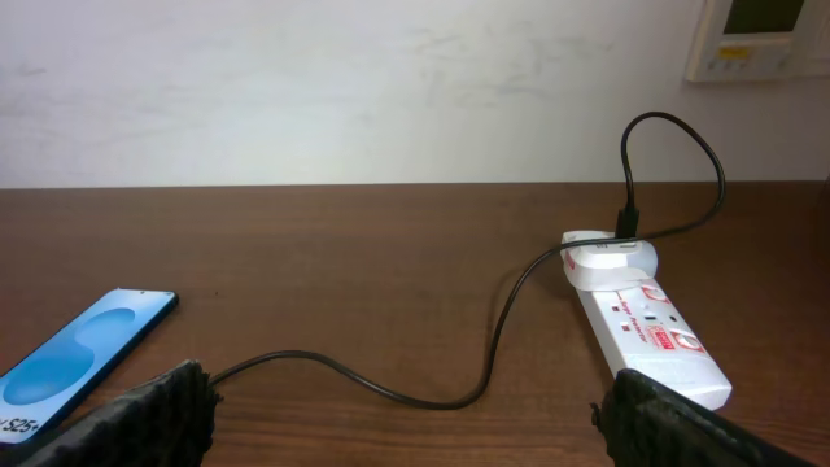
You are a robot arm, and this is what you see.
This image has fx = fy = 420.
[request] What distance lies between the phone and the tips of the gripper?
A) 1262 millimeters
B) 346 millimeters
C) 661 millimeters
[reply] B)
